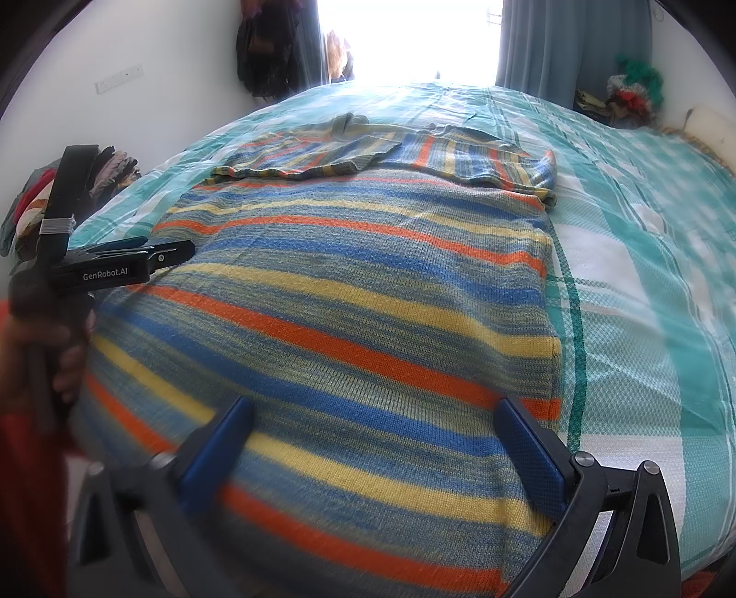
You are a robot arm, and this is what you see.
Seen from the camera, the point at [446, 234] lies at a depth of 16 cm.
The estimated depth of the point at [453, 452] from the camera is 8 cm.
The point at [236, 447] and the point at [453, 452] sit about 7 cm from each other.
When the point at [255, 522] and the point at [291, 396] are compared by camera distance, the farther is the point at [291, 396].
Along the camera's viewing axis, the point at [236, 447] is 8 cm out.
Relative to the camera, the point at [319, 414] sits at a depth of 9 cm.
